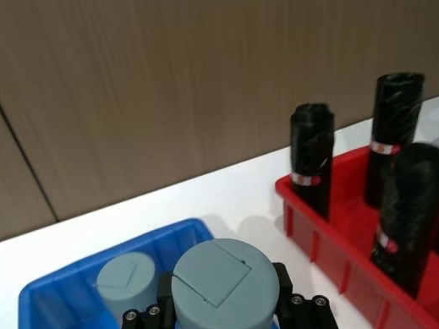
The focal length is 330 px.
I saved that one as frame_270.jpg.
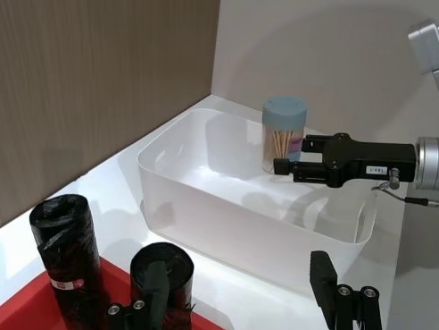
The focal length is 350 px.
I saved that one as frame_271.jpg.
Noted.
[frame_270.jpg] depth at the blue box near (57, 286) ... 0.30 m
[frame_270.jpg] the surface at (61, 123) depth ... 0.42 m
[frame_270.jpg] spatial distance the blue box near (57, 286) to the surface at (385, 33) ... 0.60 m
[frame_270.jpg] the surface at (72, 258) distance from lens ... 0.42 m
